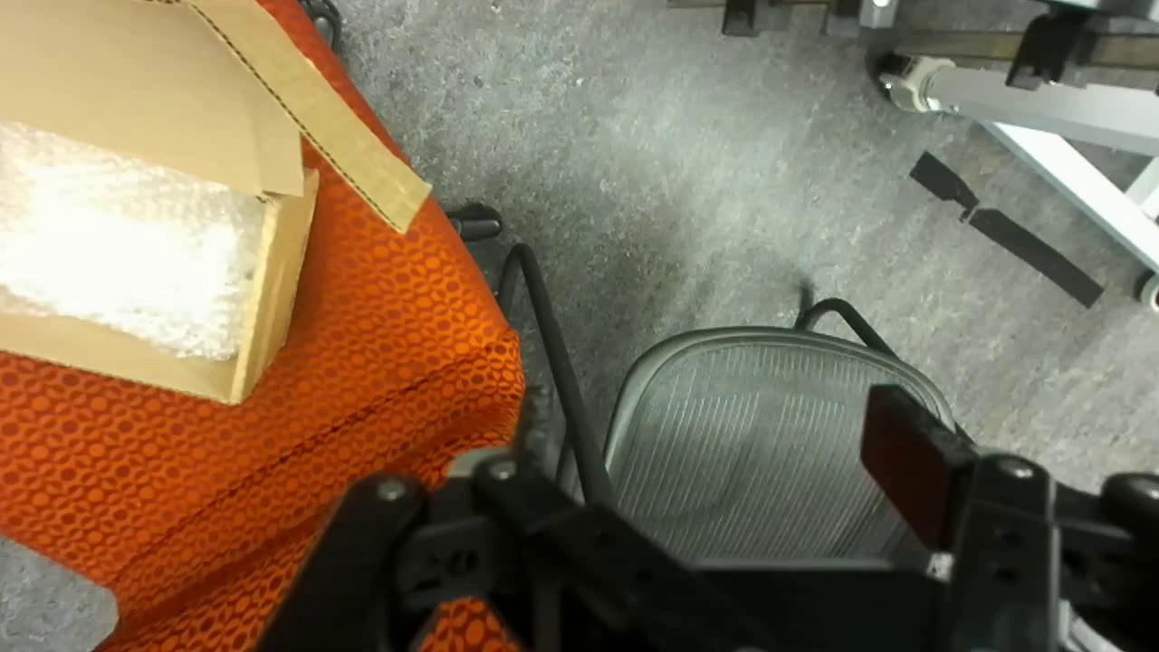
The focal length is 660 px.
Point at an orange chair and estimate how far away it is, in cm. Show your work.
Position in the image: (389, 312)
Opposite edges: (46, 555), (474, 264)
Apparent span = √((474 - 46)² + (555 - 264)²) = 518 px
Actual span ≈ 47.1 cm
Depth = focal length × actual span / apparent span = 660 × 47.1 / 518 = 60.0 cm
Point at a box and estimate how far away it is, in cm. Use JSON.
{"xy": [279, 290], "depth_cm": 49.6}
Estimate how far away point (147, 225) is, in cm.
43.8
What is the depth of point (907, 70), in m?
1.036
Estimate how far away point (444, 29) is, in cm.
94.0
